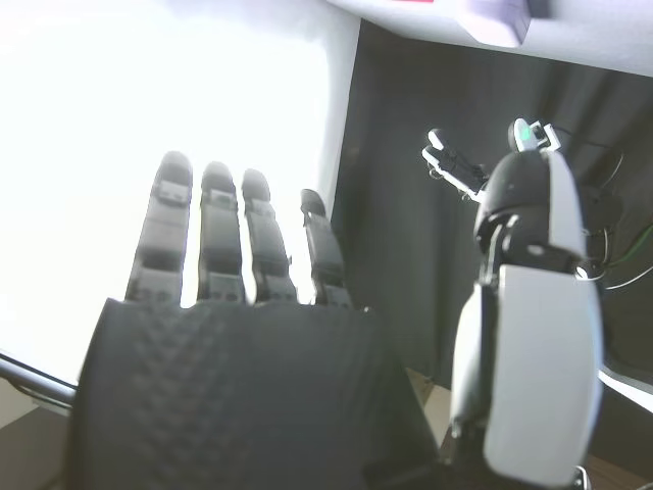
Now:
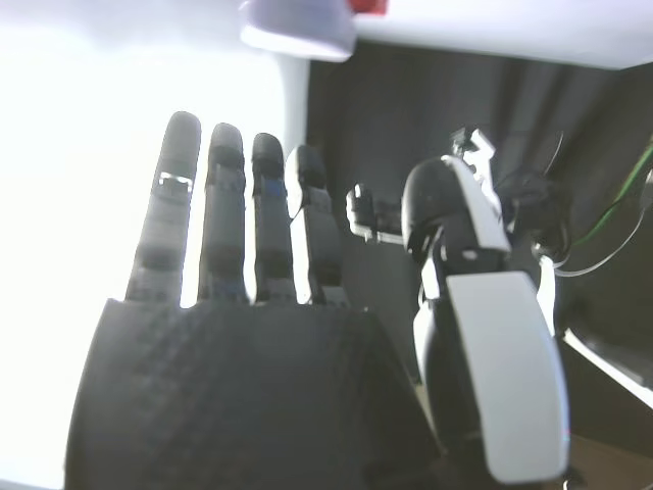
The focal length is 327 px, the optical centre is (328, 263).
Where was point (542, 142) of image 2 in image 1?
[581, 148]
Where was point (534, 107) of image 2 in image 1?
[575, 112]
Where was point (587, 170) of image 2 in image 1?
[626, 180]
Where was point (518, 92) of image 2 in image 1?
[560, 96]
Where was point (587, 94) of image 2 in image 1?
[632, 101]
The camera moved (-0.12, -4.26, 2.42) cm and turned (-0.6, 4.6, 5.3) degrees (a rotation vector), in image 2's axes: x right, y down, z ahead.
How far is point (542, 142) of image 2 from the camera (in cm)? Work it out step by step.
Same point in image 1: (581, 148)
Lens distortion: too large to triangulate
Estimated depth ~ 77.2 cm
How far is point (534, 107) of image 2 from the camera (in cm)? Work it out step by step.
Same point in image 1: (575, 112)
Lens distortion: too large to triangulate
Estimated depth ~ 74.5 cm
